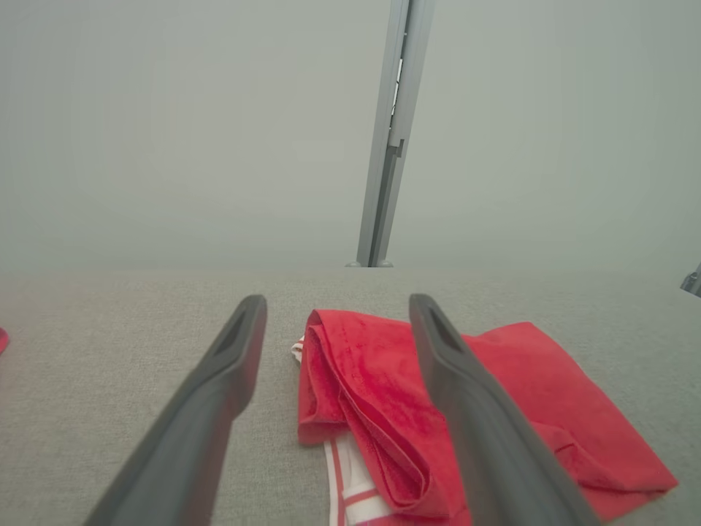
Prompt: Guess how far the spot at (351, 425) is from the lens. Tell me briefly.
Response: About 19.4 centimetres from the camera.

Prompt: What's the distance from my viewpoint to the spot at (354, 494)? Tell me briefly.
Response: The depth is 17.9 centimetres.

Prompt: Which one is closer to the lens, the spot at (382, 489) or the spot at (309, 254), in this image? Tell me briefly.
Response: The spot at (382, 489) is nearer.

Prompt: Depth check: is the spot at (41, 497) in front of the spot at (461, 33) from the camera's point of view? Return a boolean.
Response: true

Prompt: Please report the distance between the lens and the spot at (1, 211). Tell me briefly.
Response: I'd say 58.3 centimetres.

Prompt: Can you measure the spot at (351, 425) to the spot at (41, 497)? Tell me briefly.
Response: Close to 16.5 centimetres.

